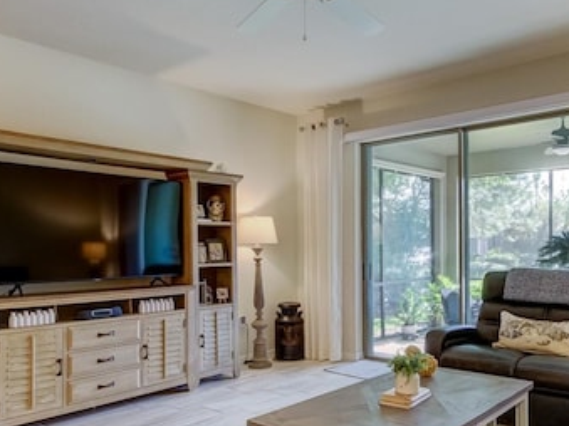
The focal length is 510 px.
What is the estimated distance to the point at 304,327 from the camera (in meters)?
5.55

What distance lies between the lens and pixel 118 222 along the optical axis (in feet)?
14.1

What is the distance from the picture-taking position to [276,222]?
5.75 metres

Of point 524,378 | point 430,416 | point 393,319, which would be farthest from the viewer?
point 393,319

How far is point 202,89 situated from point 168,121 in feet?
1.62

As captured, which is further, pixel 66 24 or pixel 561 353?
pixel 66 24

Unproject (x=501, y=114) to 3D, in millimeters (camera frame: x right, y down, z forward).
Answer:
(1856, -840, 4153)

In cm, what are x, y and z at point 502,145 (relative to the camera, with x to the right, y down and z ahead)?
(200, -62, 443)

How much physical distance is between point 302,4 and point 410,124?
6.25 ft

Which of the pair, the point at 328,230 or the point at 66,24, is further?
the point at 328,230

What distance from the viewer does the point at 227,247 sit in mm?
5048

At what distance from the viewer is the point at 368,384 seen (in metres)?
2.55

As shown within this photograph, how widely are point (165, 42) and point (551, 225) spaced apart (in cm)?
340

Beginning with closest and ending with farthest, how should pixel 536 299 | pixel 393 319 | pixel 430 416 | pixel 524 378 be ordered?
pixel 430 416 < pixel 524 378 < pixel 536 299 < pixel 393 319

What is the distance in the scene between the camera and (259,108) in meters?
5.67

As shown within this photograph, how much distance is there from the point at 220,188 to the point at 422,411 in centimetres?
339

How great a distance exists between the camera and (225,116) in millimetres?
5386

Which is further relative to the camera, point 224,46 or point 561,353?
point 224,46

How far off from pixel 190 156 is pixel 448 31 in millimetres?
2661

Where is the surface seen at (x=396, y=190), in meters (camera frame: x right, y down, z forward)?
(1.22, -0.24, 5.32)

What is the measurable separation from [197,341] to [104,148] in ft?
5.64

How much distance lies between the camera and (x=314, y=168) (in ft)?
18.4

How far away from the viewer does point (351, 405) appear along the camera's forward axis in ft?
7.41
